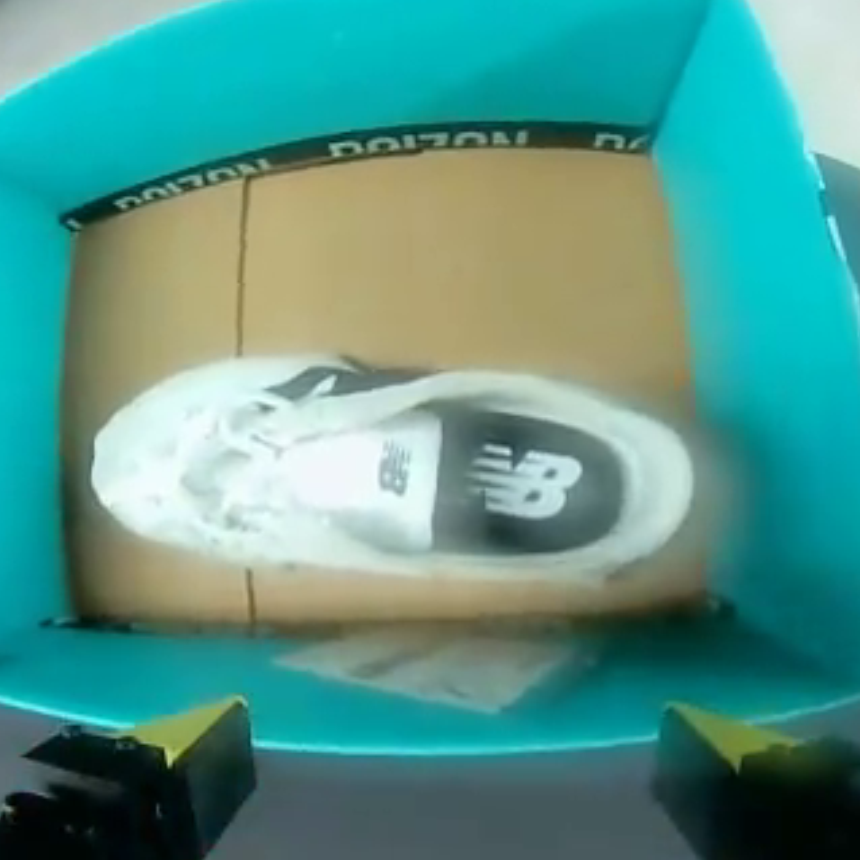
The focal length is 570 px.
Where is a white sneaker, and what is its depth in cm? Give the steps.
Position in the image: (308, 459)
Edge pixels: (386, 570), (399, 374)
Apparent size = √((399 - 386)² + (570 - 374)²) = 196 px
Physical size ≈ 7.3 cm
Depth = focal length · physical size / apparent size = 570 · 7.3 / 196 = 21.2 cm
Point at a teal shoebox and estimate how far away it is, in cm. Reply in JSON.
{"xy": [554, 47], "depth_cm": 20.1}
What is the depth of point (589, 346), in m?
0.291
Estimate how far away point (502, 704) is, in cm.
17.1
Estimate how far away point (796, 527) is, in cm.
19.1
